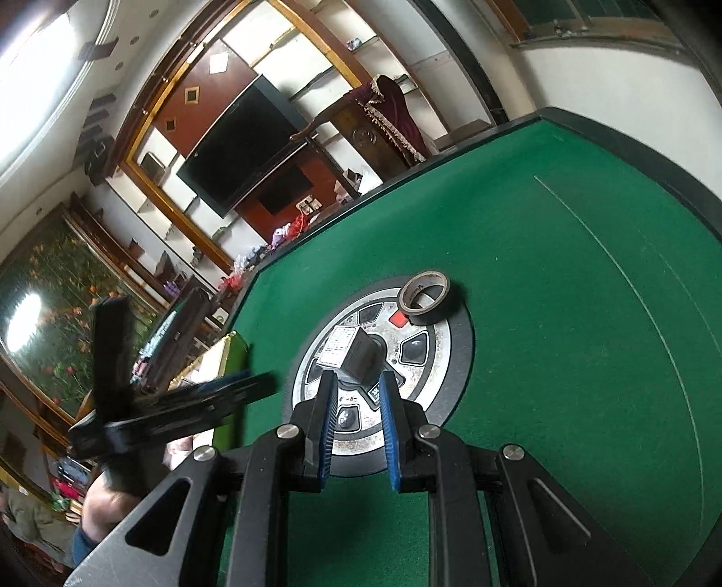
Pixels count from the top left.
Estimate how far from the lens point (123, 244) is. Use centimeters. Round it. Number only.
257
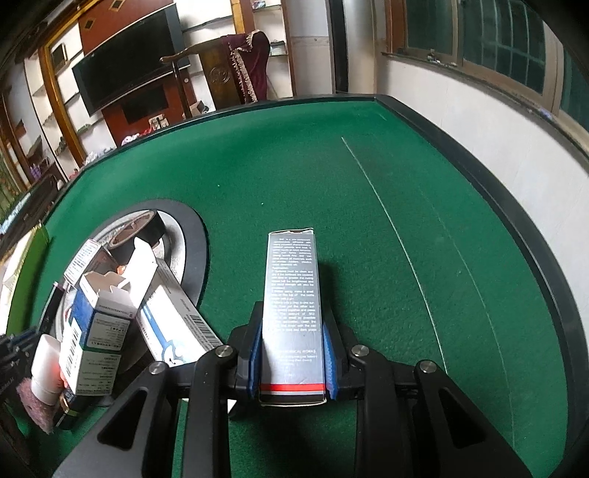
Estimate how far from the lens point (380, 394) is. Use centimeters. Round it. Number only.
6
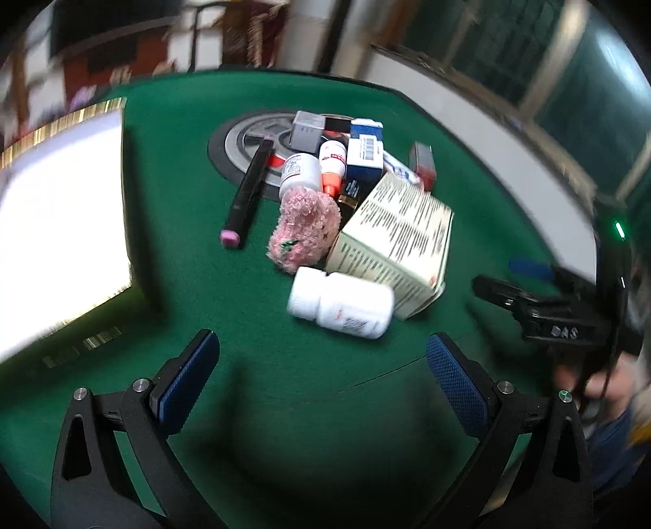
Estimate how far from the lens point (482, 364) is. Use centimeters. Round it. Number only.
17
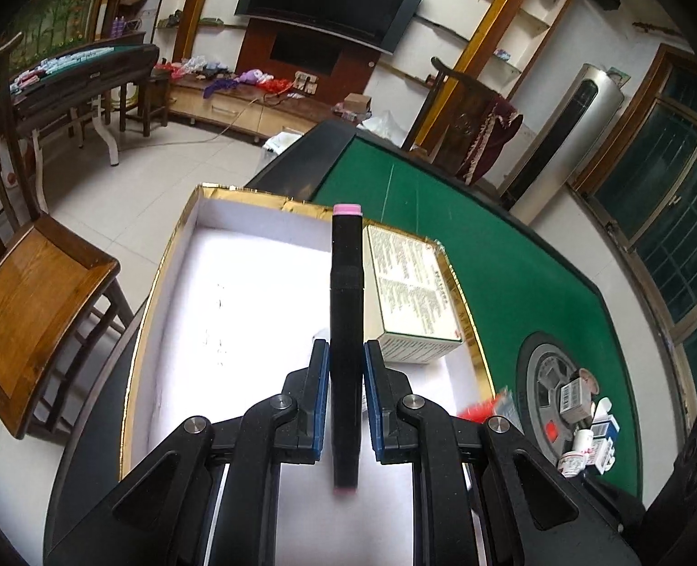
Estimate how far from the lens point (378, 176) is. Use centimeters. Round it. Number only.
41
